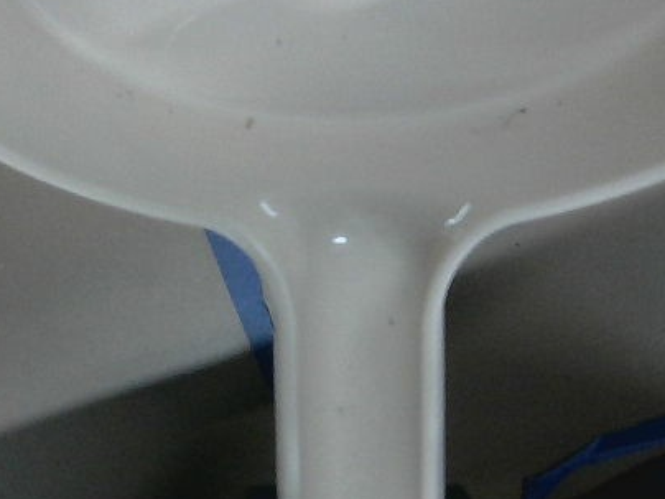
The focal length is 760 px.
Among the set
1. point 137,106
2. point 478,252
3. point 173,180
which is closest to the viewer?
point 173,180

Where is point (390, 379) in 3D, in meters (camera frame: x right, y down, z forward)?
(0.011, 0.024, 0.143)

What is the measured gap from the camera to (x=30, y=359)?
0.221 metres

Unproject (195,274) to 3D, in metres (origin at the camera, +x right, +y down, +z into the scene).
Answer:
(-0.039, 0.007, 0.213)

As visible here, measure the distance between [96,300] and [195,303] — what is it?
28 mm

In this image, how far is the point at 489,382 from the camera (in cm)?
22.4

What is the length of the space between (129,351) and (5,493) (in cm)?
6.6

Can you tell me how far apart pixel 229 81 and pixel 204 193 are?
0.044m

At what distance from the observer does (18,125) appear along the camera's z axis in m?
0.152

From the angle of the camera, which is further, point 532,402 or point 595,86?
point 532,402

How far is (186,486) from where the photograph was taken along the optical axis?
235mm

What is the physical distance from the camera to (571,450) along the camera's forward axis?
0.756 feet

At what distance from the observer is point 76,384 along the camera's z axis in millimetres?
224

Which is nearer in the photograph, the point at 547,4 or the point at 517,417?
the point at 547,4

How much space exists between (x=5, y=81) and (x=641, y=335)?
0.583ft

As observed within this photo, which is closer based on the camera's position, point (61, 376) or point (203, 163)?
point (203, 163)

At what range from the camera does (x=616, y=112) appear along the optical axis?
0.173m

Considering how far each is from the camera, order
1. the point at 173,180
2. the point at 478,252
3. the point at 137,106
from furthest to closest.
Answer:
the point at 478,252 → the point at 137,106 → the point at 173,180

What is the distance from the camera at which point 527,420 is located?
0.227 m

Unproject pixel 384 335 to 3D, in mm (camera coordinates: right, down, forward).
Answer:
(10, 16, 144)

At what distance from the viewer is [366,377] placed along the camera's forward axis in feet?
0.466

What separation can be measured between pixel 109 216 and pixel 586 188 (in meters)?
0.124
